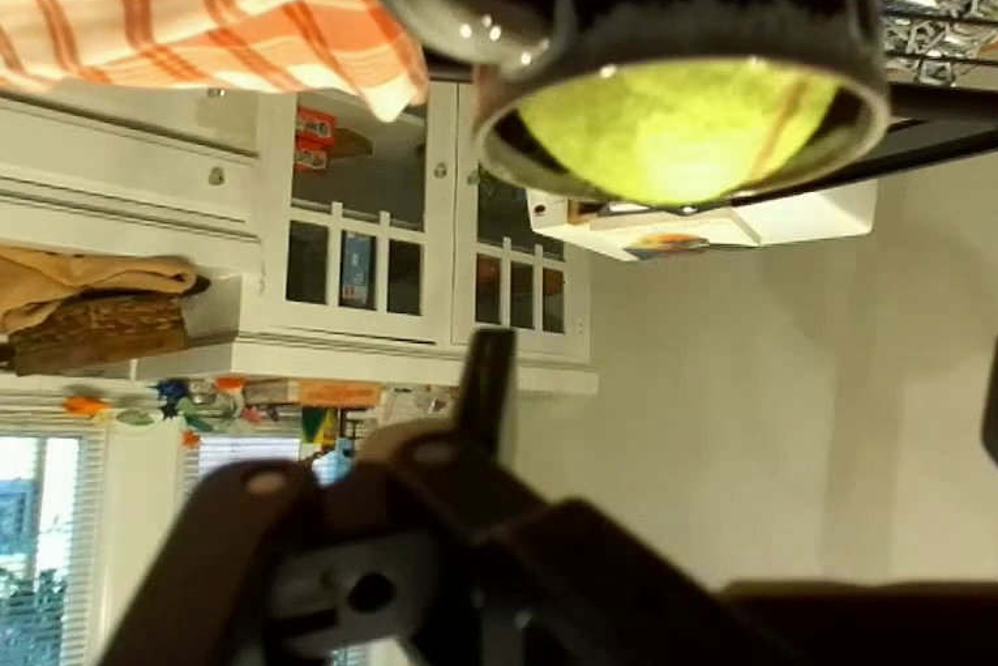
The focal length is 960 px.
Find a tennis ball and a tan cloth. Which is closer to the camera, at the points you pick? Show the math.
Tennis ball: pixel (671, 129), depth: about 16.3 cm
Tan cloth: pixel (9, 280), depth: about 180.6 cm
Compare the depths: 16.3 < 180.6
Answer: tennis ball
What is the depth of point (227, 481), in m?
0.11
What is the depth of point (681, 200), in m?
0.18
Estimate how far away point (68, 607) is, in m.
2.22
